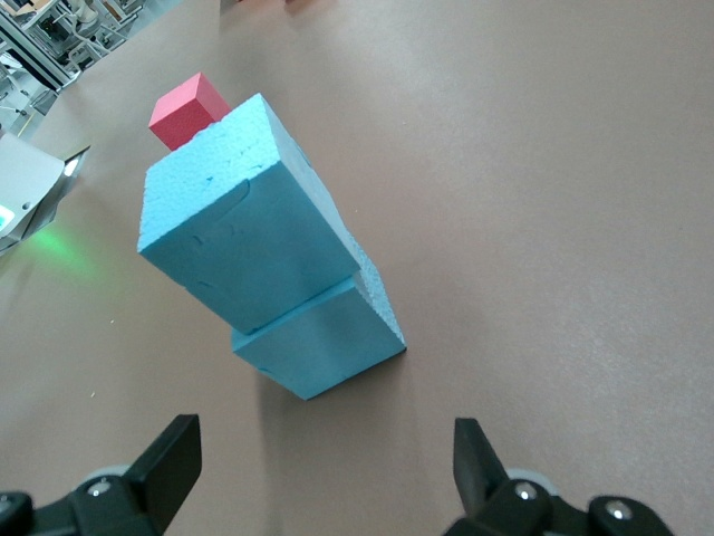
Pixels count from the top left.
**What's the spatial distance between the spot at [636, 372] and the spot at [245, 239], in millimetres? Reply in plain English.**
From the spot at [636, 372] to the spot at [245, 239] it is 159 mm.

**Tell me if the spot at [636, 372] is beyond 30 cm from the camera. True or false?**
False

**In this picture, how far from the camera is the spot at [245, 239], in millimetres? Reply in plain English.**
From the viewpoint of this photo, the spot at [245, 239] is 153 mm away.

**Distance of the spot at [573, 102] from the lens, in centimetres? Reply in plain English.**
From where the picture was taken, the spot at [573, 102] is about 27.2 cm away.

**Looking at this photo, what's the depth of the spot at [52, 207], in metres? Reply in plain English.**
From the viewpoint of this photo, the spot at [52, 207] is 0.611 m away.

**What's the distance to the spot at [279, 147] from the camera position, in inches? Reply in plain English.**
The distance from the camera to the spot at [279, 147] is 5.7 in.

